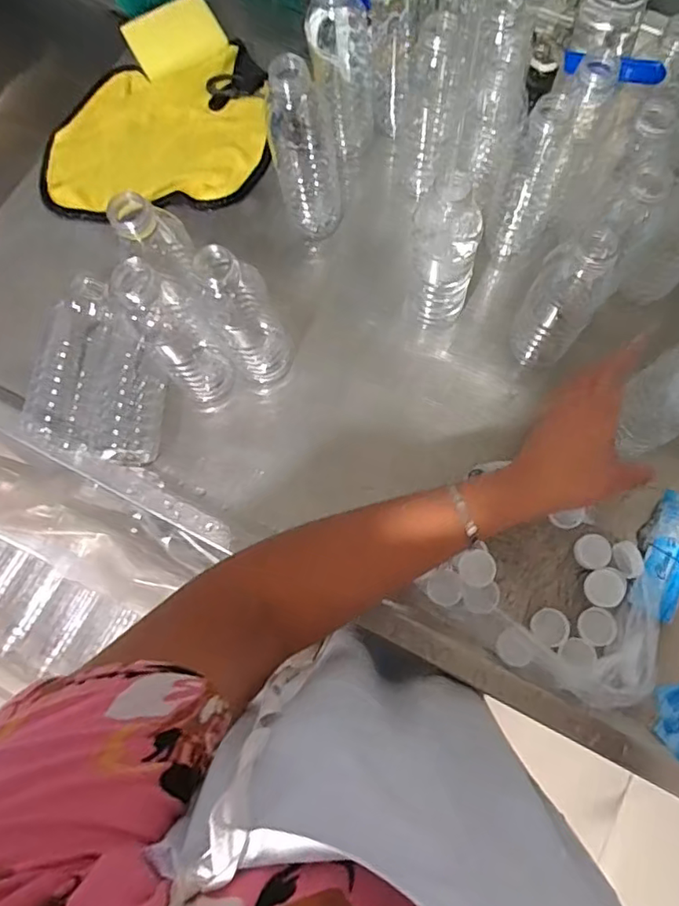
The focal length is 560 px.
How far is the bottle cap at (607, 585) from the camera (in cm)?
48.7
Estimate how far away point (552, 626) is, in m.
0.485
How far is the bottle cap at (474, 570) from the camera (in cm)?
48.6
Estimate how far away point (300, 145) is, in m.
0.491
